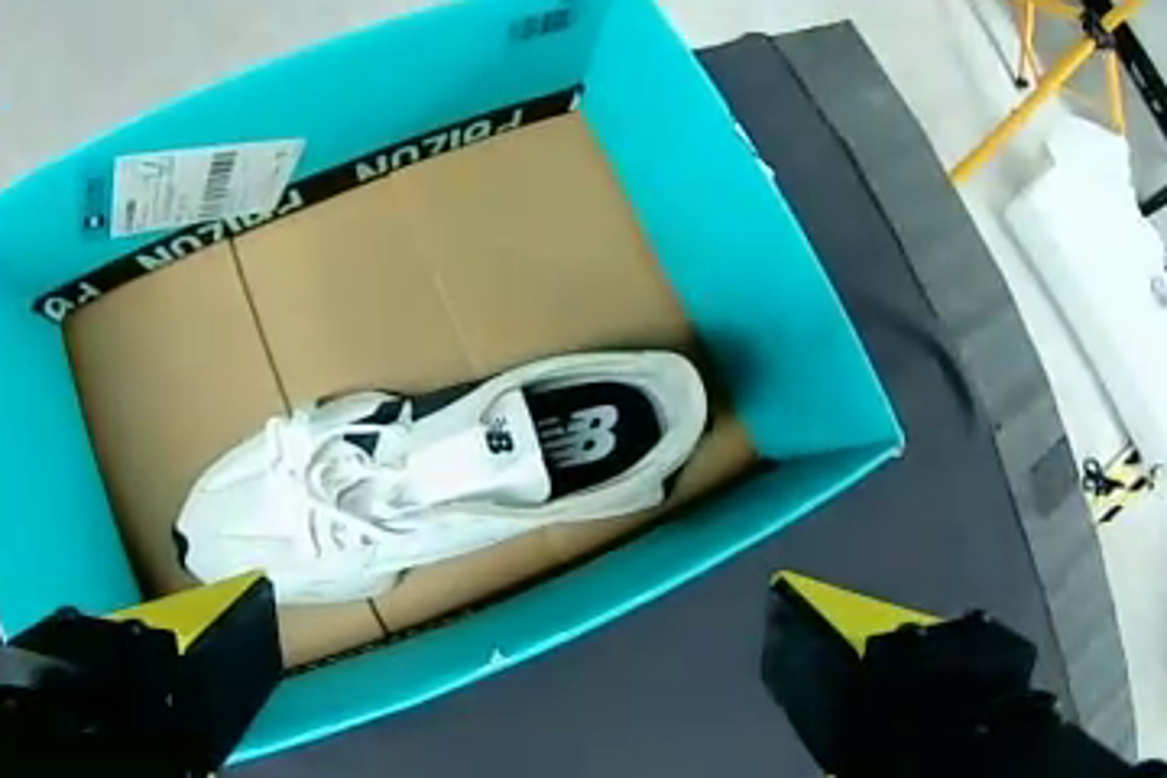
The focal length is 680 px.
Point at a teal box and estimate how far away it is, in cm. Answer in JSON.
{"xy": [737, 241], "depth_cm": 33.6}
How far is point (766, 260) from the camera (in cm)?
31.8
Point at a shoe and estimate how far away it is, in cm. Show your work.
Location: (429, 461)
Edge pixels: (416, 397), (467, 551)
Apparent size = √((467 - 416)² + (551 - 397)²) = 162 px
Actual size ≈ 7.9 cm
Depth = focal length · actual size / apparent size = 680 · 7.9 / 162 = 33.2 cm
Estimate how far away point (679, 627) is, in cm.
38.7
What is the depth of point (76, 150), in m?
0.266
